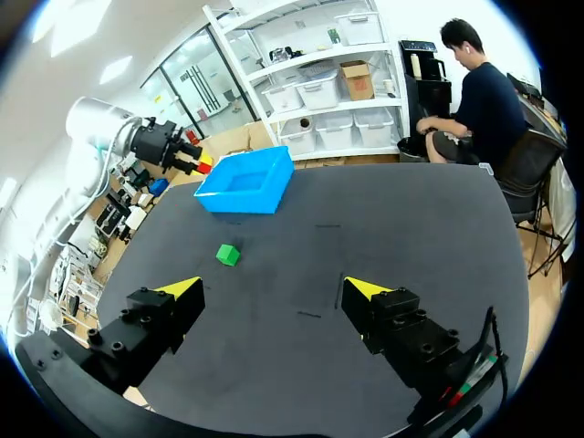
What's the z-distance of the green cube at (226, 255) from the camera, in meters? 0.350m.
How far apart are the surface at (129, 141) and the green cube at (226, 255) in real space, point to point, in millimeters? 309mm.
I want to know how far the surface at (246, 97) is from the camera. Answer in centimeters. 301.3cm.
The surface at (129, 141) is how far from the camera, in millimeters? 278mm.
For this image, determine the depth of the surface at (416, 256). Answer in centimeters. 23.5cm.
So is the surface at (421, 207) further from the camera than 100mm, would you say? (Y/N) Y.
